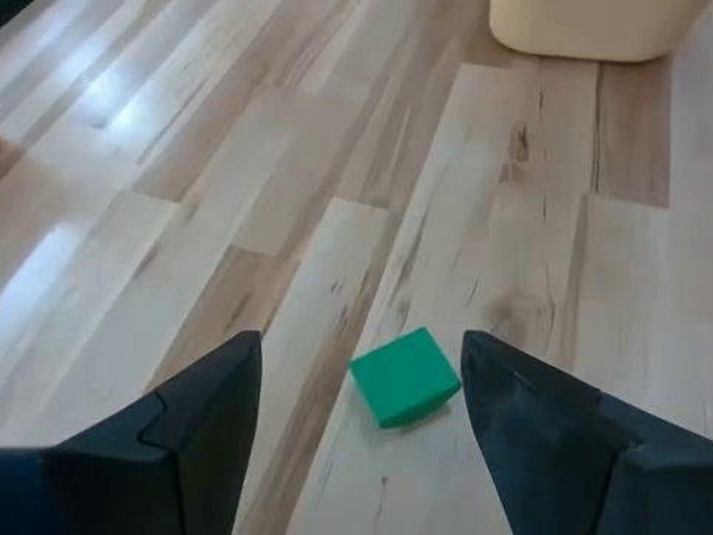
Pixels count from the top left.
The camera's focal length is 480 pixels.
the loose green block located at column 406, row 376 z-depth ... 0.201m
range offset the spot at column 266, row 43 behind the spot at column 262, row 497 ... 0.177m
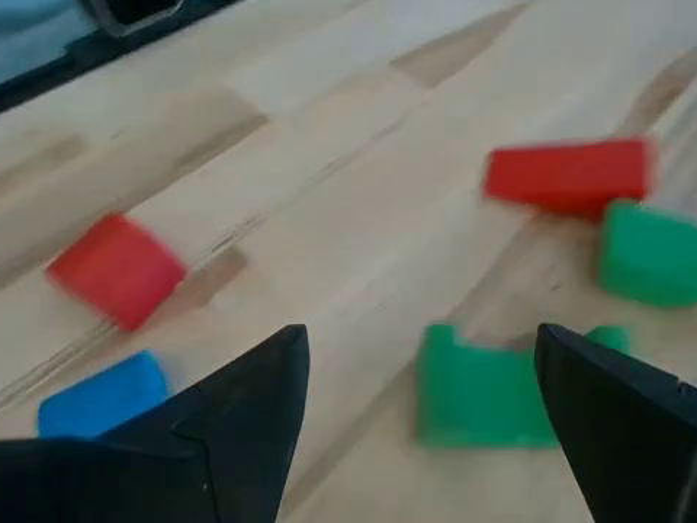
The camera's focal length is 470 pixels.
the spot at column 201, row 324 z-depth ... 0.174m
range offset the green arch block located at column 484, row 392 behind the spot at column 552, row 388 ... 0.048m
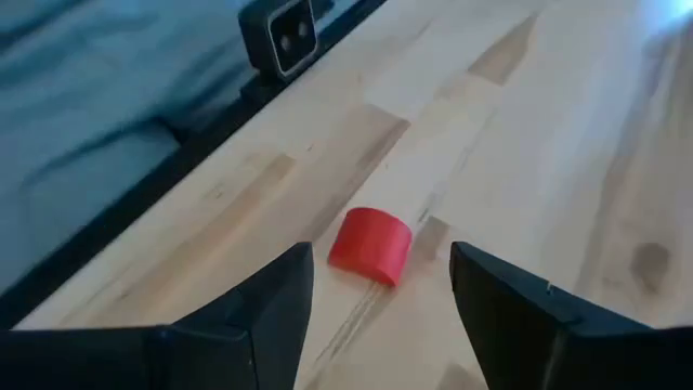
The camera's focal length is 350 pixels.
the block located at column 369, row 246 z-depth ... 0.176m
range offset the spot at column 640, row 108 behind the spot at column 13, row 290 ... 0.061m
